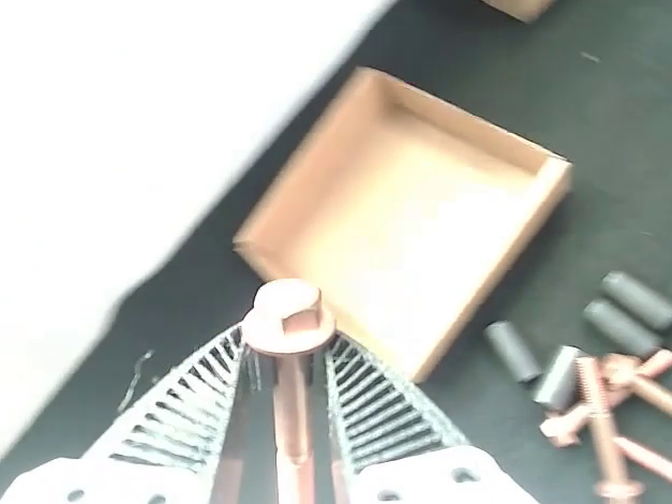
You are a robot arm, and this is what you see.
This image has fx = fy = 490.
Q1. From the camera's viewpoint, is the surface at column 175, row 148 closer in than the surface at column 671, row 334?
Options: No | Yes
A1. No

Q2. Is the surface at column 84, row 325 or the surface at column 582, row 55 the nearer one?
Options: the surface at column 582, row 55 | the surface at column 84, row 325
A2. the surface at column 582, row 55

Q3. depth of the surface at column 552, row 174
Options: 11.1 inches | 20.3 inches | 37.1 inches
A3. 11.1 inches

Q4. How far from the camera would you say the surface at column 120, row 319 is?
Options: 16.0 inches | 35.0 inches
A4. 16.0 inches

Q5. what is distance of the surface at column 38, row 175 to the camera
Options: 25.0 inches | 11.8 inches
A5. 11.8 inches

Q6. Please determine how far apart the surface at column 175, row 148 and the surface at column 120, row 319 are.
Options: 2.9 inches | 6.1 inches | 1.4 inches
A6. 6.1 inches

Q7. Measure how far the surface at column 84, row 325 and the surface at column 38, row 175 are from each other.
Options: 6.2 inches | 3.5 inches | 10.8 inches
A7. 6.2 inches

